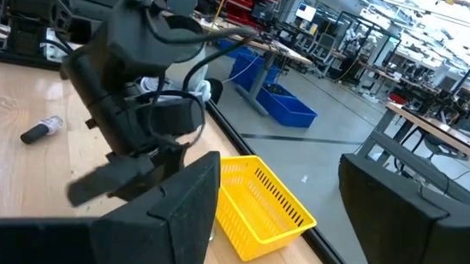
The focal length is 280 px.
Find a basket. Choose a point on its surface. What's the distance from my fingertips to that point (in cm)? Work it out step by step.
Where the fingertips would meet: pixel (277, 162), depth ≈ 10.9 cm
Basket: pixel (263, 217), depth ≈ 43.0 cm
Ahead = object depth - fingertip depth = 43.0 - 10.9 = 32.1 cm
Right of the fingertips ≈ 1.0 cm
Down from the fingertips ≈ 14.0 cm
Total distance = √(ahead² + right² + down²) = √(32.1² + 1.0² + 14.0²) = 35.0 cm
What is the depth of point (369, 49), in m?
5.12
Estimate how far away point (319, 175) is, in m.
2.54
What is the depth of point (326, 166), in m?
2.78
